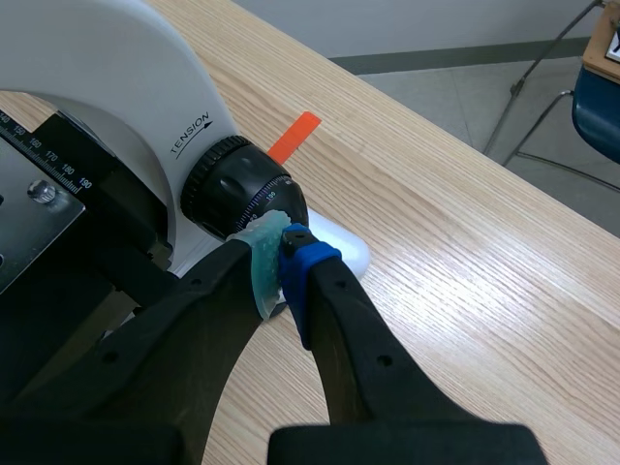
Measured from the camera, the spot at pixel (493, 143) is 1.4 m away.
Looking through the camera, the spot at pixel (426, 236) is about 0.4 m away.
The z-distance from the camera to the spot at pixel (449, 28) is 1.3 m.
